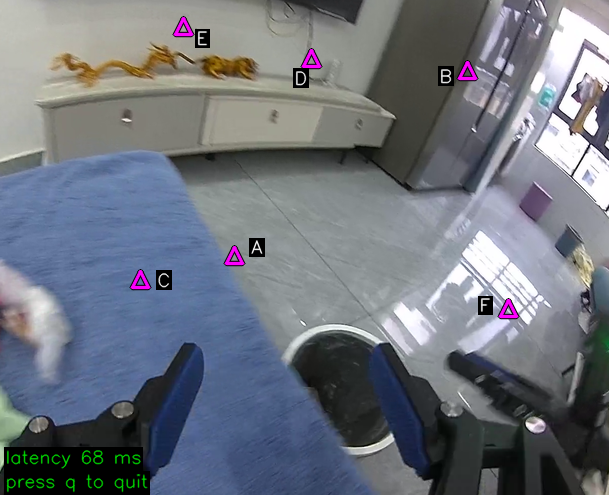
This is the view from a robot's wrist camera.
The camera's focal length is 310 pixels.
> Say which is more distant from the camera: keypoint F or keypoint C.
Keypoint F.
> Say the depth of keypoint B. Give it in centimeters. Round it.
135 cm.
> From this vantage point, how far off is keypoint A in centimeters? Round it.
100 cm.
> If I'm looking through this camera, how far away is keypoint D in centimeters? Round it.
148 cm.
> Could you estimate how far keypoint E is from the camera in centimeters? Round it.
99 cm.
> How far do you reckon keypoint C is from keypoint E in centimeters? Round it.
126 cm.
